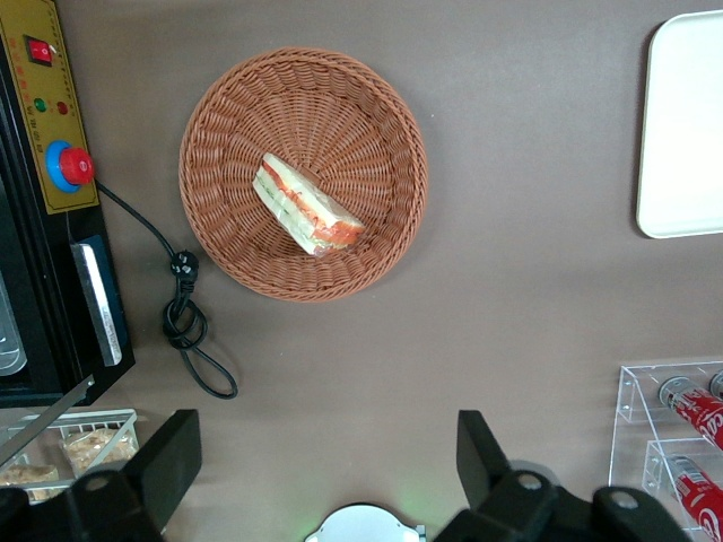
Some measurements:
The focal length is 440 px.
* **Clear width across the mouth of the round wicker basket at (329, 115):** 272 mm
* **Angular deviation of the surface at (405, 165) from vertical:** 26°
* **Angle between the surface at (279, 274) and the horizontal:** 57°
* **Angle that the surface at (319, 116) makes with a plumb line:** 84°
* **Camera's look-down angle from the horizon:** 74°
